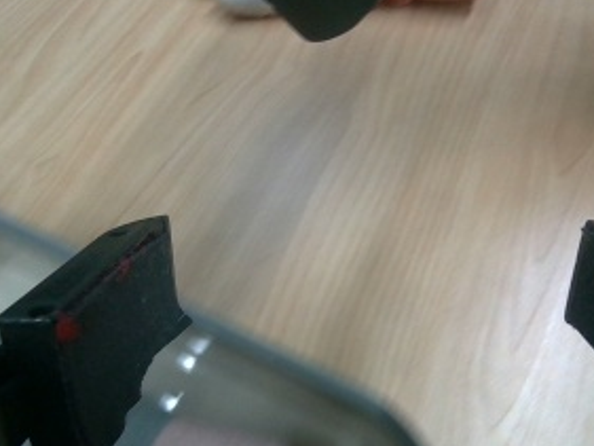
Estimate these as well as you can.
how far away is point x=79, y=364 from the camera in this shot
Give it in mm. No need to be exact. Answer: 66mm.
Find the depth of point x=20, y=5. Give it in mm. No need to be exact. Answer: 356mm.
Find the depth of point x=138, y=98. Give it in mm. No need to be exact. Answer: 306mm.
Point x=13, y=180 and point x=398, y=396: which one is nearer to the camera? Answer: Point x=398, y=396.
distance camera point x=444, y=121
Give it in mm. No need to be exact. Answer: 277mm.
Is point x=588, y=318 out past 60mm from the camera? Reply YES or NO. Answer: YES.
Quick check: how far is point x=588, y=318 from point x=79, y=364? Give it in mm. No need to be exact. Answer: 88mm.
